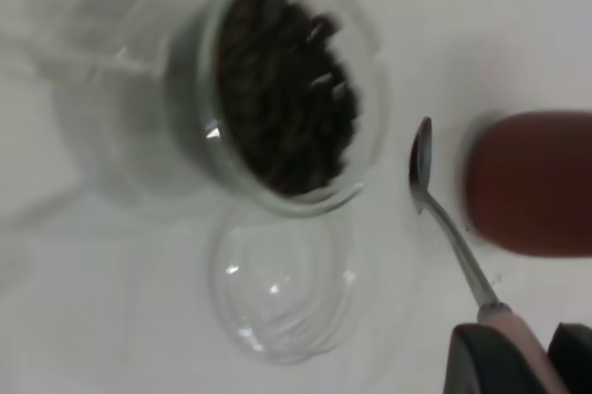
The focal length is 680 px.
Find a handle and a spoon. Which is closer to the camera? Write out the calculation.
Handle: pixel (16, 55), depth ≈ 25.6 cm
Spoon: pixel (419, 166), depth ≈ 40.7 cm
Depths: 25.6 < 40.7
Closer to the camera: handle
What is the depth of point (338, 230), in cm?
37.3
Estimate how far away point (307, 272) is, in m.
0.357
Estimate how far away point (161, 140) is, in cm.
29.5
